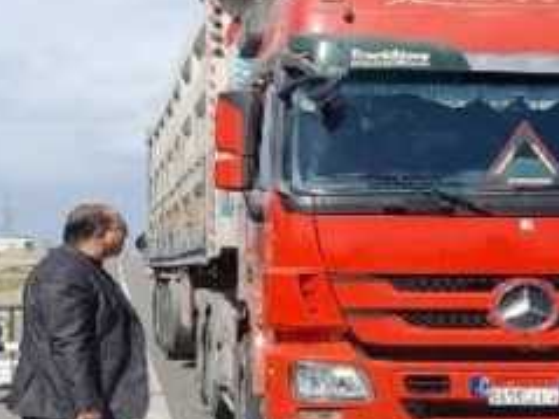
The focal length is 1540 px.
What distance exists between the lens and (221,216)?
38.4 ft

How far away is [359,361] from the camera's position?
332 inches

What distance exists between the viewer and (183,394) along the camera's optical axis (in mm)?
16015

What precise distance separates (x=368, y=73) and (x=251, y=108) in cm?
81

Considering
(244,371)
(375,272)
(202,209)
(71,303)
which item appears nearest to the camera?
(71,303)

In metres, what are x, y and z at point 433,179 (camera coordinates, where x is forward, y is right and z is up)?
(8.52, 0.85, 0.17)

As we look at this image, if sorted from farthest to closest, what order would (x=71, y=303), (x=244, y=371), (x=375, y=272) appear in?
(x=244, y=371) → (x=375, y=272) → (x=71, y=303)

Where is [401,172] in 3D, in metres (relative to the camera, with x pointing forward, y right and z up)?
(8.52, 0.67, 0.21)

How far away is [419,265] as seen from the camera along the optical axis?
8361mm

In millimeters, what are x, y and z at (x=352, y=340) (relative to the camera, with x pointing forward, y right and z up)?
(8532, 402, -725)

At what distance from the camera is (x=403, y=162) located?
8.56m

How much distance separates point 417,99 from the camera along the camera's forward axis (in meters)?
8.70

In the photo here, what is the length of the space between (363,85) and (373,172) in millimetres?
531

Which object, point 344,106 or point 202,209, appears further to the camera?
point 202,209

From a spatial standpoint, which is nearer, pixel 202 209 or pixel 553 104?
pixel 553 104

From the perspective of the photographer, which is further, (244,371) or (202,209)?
(202,209)

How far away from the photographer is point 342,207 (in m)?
8.40

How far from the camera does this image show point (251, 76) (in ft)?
33.8

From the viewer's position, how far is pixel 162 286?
68.8ft

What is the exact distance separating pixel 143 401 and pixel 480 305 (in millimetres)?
2389

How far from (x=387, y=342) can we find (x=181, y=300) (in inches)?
366

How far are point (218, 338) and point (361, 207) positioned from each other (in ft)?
11.8

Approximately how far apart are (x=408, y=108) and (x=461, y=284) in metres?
1.04
